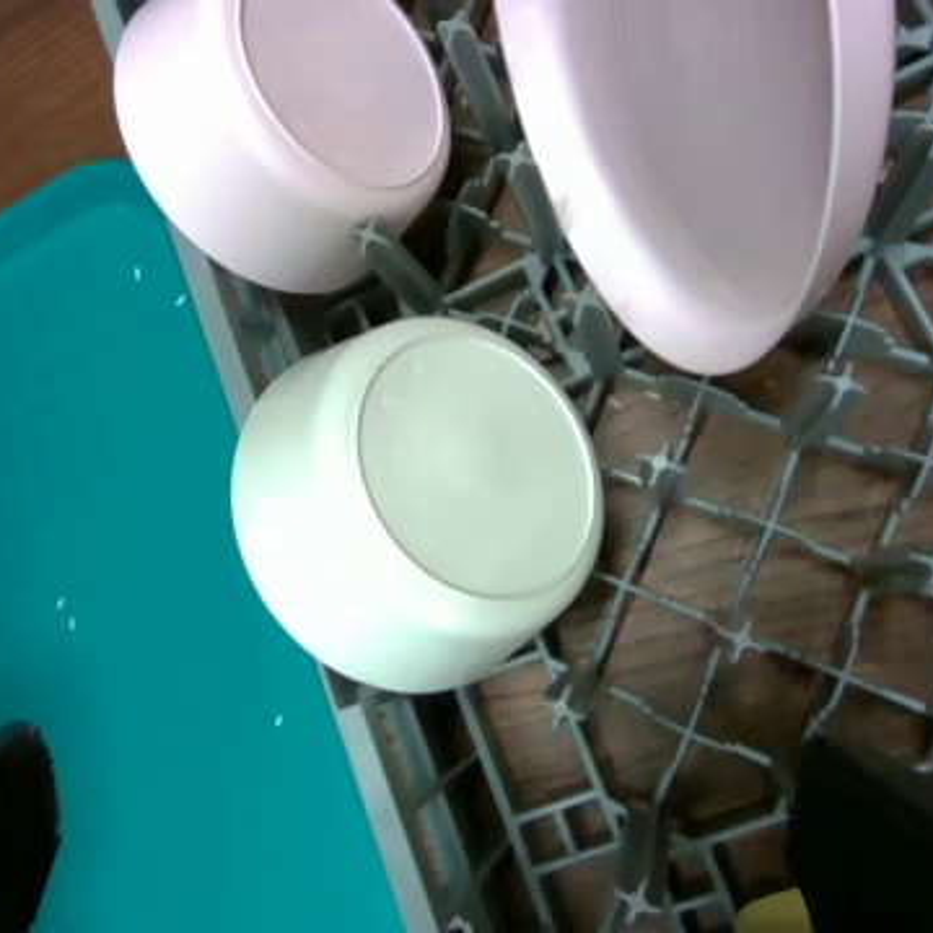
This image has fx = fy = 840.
required jaw opening for the white bowl near 415,506 (millimeters) = 109
